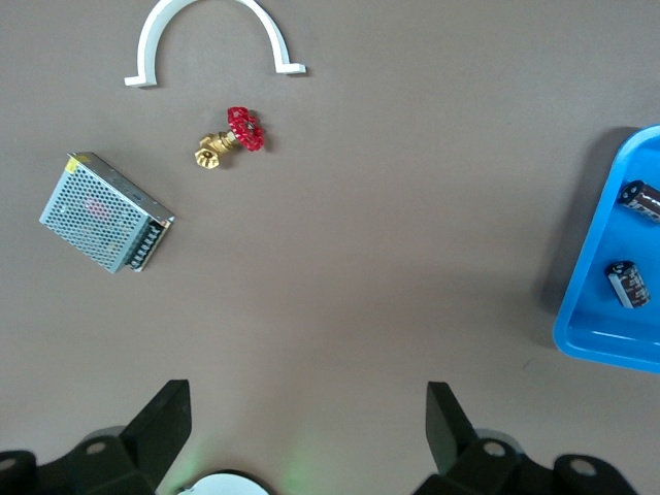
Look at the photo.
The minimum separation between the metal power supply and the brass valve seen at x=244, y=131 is 8.2 cm.
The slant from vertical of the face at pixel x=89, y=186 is 86°.
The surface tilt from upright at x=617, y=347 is 24°.
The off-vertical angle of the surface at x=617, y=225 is 89°.
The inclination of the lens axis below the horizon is 72°.
